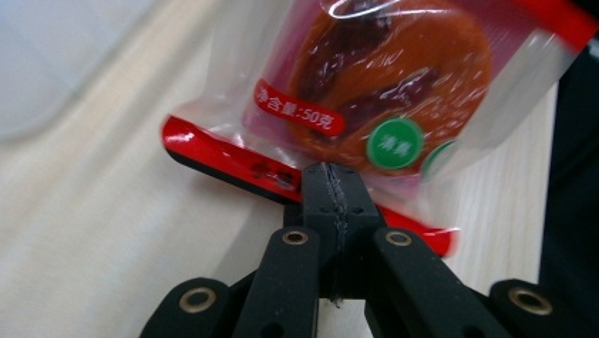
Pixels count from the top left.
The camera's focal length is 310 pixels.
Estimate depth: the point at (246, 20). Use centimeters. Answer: I'd estimate 15.6 centimeters.
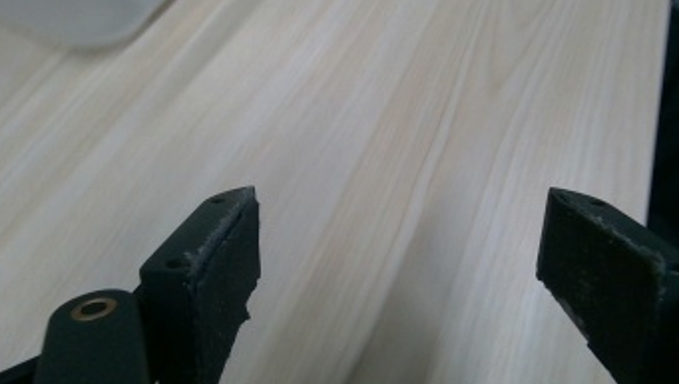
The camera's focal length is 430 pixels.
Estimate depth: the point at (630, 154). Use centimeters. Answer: I'd estimate 16.6 centimeters.
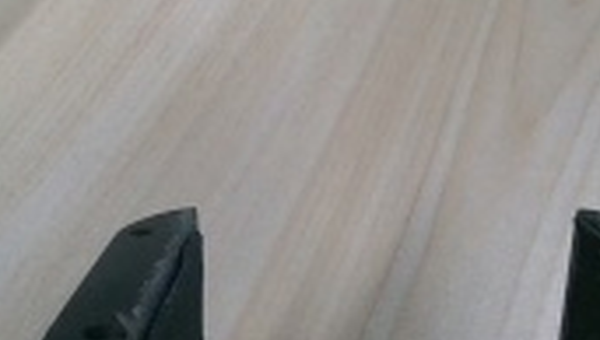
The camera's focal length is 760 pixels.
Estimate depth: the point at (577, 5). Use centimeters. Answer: I'd estimate 18.4 centimeters.
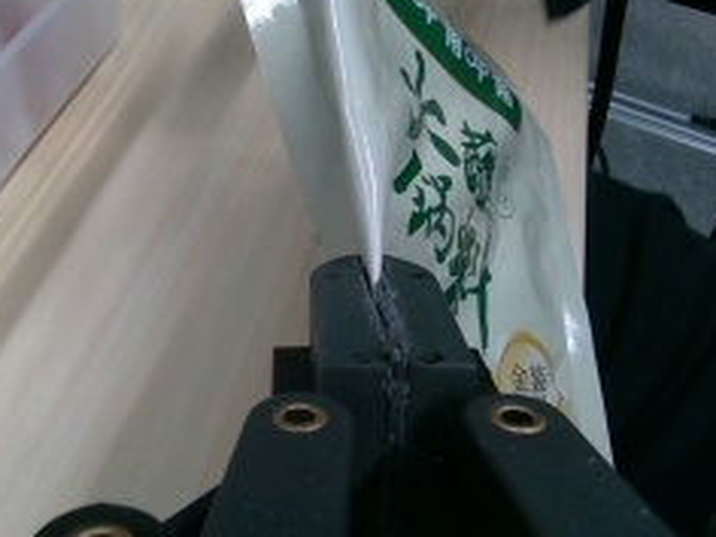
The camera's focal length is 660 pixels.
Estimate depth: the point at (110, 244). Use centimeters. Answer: I'd estimate 21.2 centimeters.
